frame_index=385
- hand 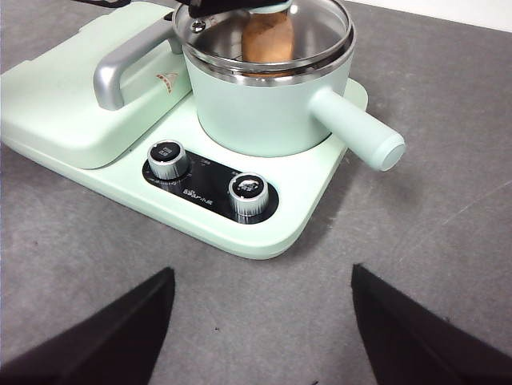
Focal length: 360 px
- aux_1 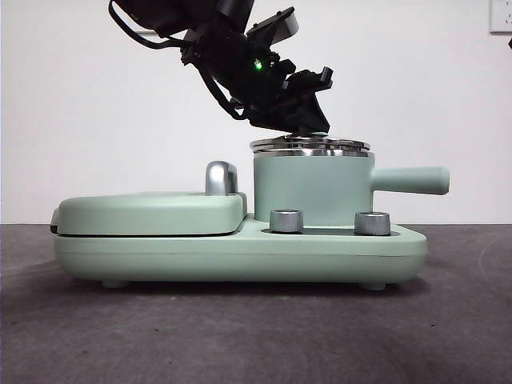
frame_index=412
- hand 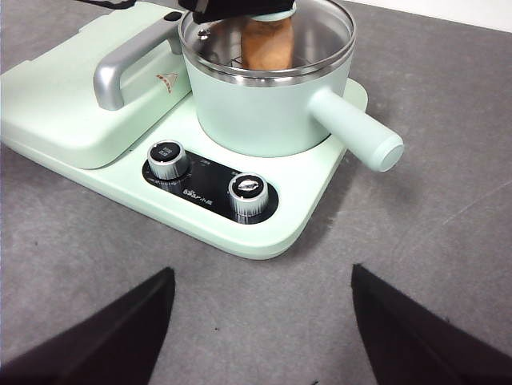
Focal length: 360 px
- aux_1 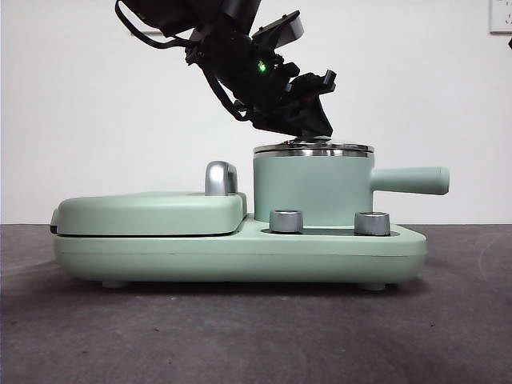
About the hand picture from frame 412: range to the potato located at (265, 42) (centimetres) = 32.0
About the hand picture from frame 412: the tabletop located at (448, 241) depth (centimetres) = 35.1
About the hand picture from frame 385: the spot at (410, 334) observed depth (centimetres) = 8.1
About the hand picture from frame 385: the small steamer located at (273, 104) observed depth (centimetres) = 30.0
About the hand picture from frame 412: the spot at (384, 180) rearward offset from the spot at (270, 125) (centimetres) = 8.5
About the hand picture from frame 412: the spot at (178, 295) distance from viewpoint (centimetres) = 32.0
